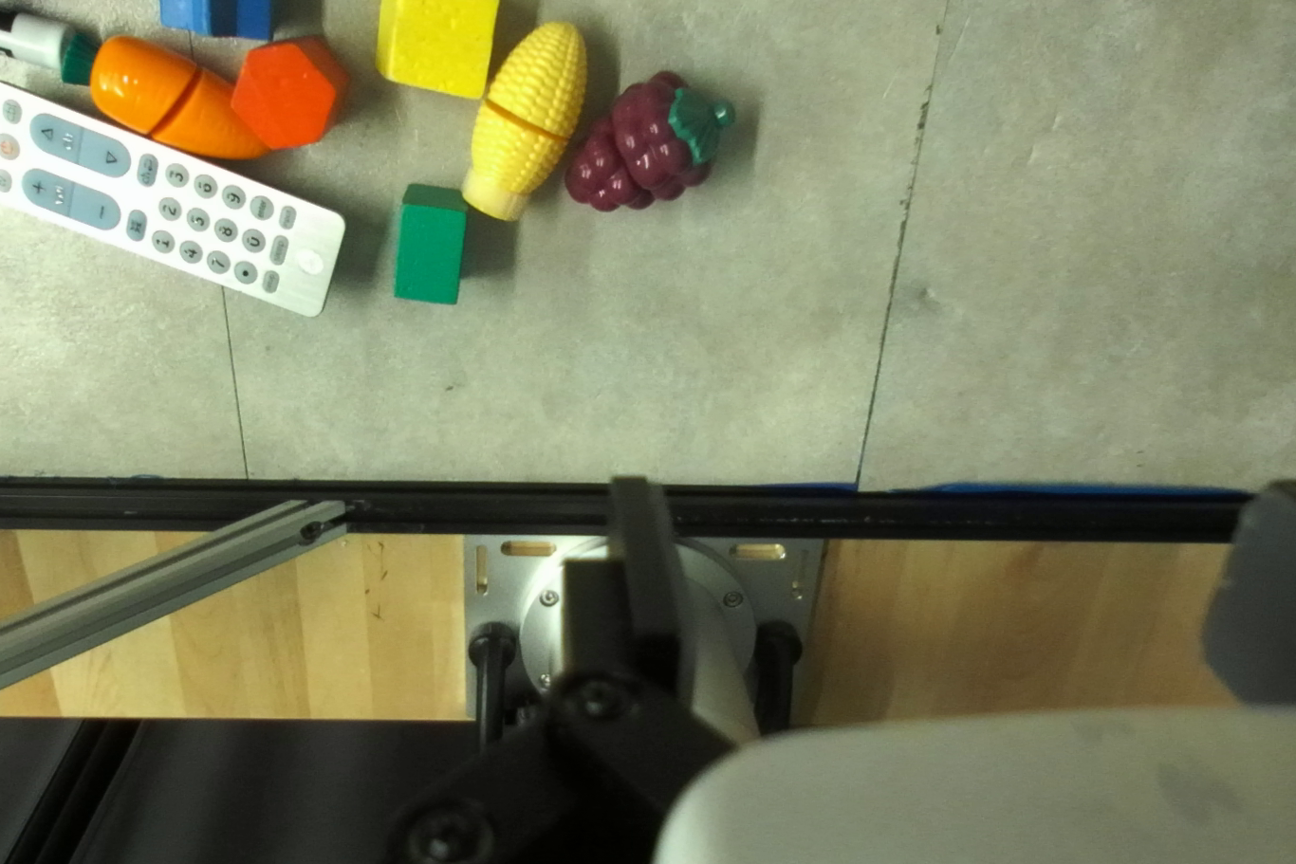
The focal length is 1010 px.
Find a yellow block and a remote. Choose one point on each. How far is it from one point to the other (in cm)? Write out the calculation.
Yellow block: at (437, 17), depth ≈ 38.3 cm
Remote: at (70, 170), depth ≈ 41.7 cm
Gap in the image plane ≈ 16.1 cm
Depth gap = 41.7 - 38.3 = 3.4 cm
Straight-line distance = √(gap in the image plane² + depth gap²) = √(16.1² + 3.4²) = 16.5 cm
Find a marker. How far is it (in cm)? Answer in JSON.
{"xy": [20, 35], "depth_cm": 39.6}
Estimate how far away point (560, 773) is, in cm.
10.4
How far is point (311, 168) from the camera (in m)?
0.437
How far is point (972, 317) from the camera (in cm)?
46.9
